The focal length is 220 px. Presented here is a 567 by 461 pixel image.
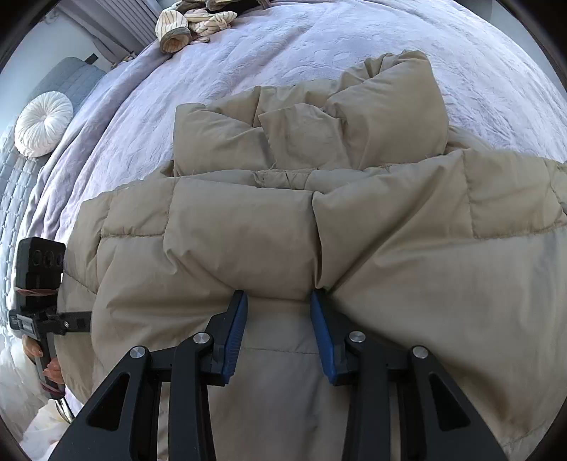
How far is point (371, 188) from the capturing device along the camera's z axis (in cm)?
9.8

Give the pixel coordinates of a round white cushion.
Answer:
(42, 122)

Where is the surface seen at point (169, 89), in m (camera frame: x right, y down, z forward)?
(-0.225, -0.314, 0.329)

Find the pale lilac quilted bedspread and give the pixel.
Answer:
(354,46)

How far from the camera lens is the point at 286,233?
105 mm

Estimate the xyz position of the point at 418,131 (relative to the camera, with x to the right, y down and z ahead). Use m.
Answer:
(0.096, -0.075, 0.112)

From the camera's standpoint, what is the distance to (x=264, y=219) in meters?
0.108

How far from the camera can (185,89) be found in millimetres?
293

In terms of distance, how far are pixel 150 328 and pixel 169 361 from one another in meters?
0.056

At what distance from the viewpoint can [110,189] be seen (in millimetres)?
291

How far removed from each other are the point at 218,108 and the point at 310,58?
159 millimetres

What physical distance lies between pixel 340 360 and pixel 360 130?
0.443 feet

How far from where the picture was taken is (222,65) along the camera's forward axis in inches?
10.96

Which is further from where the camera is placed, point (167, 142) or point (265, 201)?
point (167, 142)

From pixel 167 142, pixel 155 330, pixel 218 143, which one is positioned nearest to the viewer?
pixel 155 330

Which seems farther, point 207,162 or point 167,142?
point 167,142

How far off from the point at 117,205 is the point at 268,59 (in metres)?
0.279

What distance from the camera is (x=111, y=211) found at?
15.5cm

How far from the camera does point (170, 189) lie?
0.451 ft
